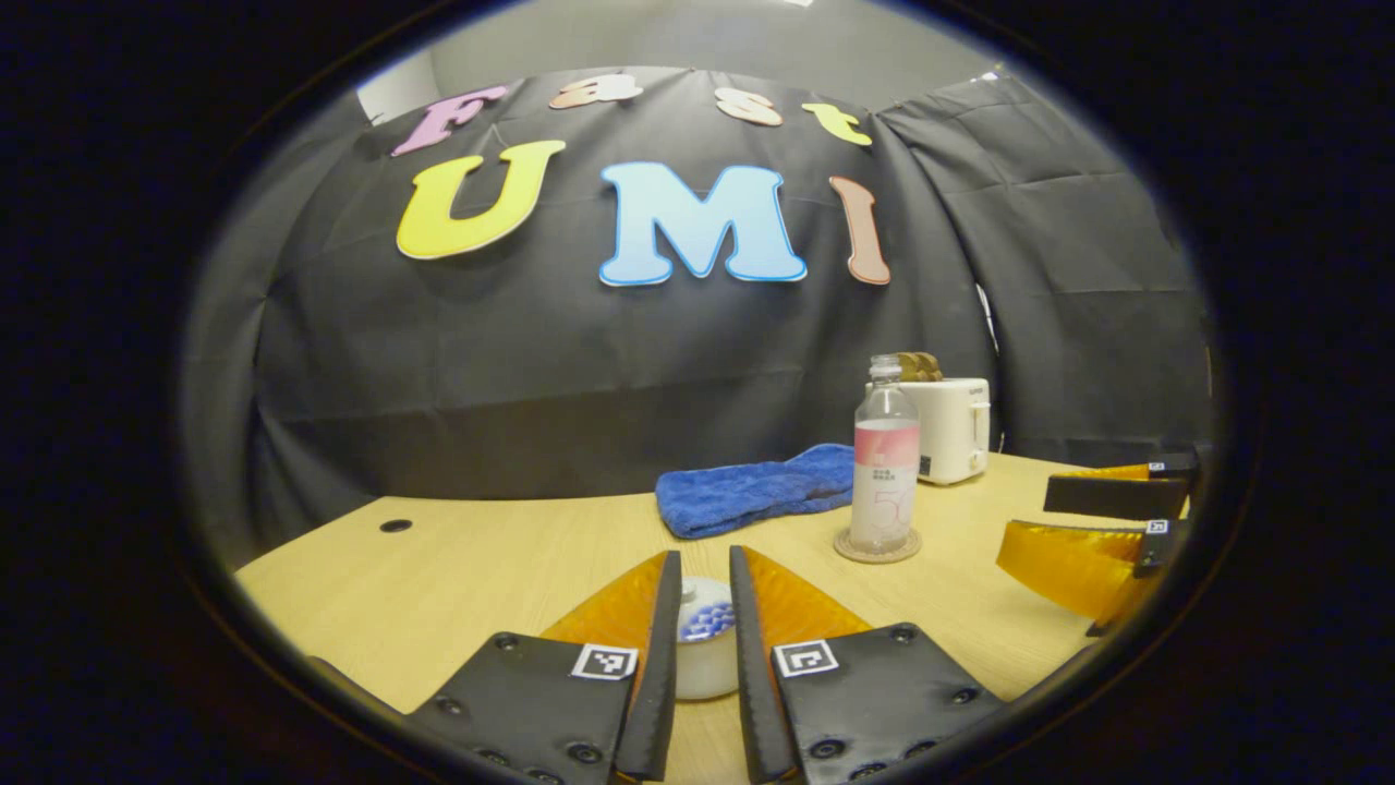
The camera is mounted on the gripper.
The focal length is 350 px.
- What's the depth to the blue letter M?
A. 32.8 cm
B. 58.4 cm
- B. 58.4 cm
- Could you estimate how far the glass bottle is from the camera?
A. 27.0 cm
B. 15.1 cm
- A. 27.0 cm
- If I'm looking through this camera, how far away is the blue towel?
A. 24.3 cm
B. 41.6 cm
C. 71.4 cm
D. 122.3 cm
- B. 41.6 cm
